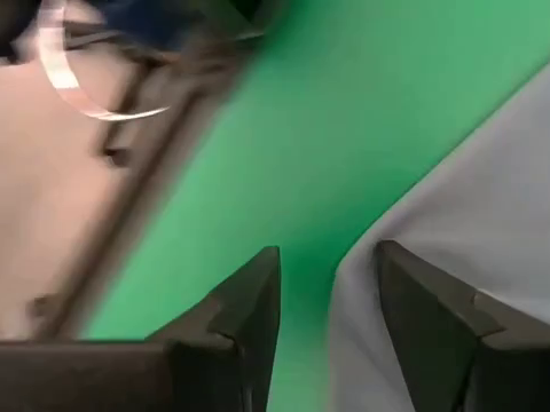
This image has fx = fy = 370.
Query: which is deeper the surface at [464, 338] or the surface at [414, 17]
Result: the surface at [414, 17]
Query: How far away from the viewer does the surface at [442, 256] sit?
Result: approximately 95 millimeters
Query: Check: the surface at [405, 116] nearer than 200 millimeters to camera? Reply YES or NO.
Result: YES
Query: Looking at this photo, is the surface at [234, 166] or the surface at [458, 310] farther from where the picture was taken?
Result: the surface at [234, 166]
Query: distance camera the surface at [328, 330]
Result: approximately 101 millimeters
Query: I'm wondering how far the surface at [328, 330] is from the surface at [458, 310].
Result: approximately 44 millimeters
